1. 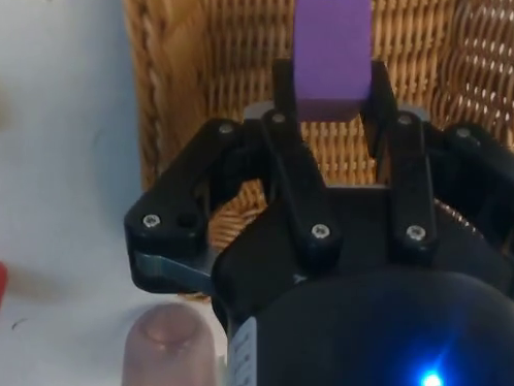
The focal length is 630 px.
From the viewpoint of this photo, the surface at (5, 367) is 483 mm away.
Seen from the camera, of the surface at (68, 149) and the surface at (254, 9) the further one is the surface at (68, 149).
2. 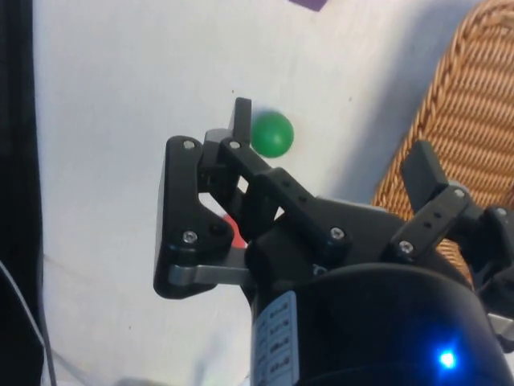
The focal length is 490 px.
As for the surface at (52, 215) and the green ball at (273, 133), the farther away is the surface at (52, 215).
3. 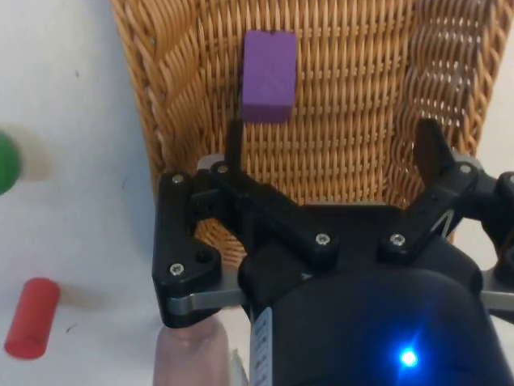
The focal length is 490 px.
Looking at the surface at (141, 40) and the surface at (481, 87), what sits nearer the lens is the surface at (141, 40).
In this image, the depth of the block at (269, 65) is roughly 286 mm.
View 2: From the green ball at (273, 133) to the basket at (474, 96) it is 189 mm.
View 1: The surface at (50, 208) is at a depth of 390 mm.
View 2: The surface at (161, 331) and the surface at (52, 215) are 247 mm apart.
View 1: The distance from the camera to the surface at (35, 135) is 356 mm.
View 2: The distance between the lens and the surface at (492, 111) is 467 mm.
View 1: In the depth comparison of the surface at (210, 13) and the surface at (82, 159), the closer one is the surface at (210, 13).
